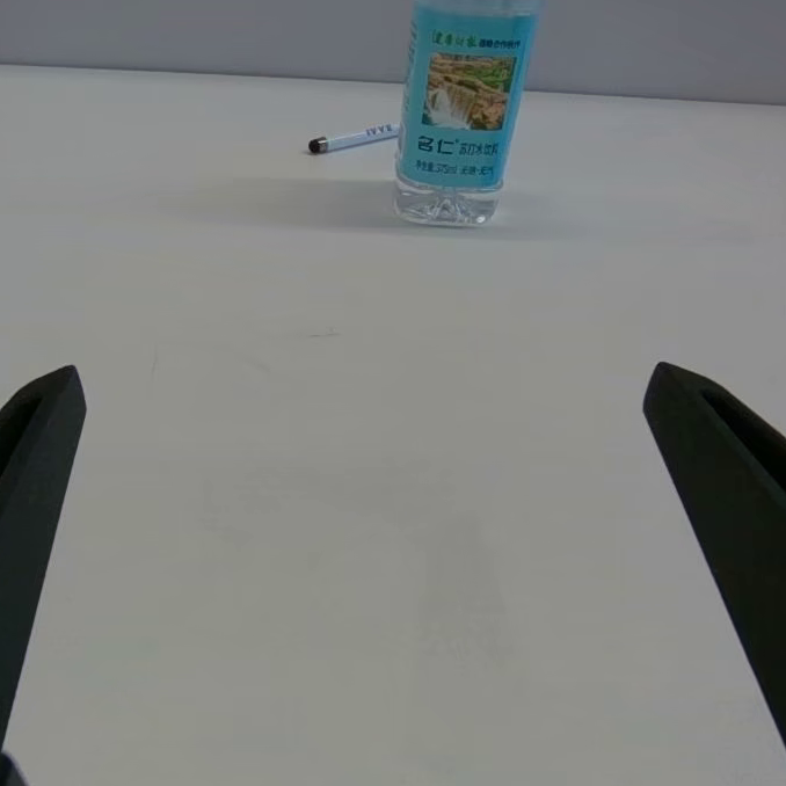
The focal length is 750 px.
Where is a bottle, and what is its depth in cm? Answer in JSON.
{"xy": [470, 24], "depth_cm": 33.7}
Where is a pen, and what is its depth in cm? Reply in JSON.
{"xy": [340, 144], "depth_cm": 47.8}
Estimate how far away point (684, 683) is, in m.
0.205
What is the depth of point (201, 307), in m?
0.335
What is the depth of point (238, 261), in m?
0.367
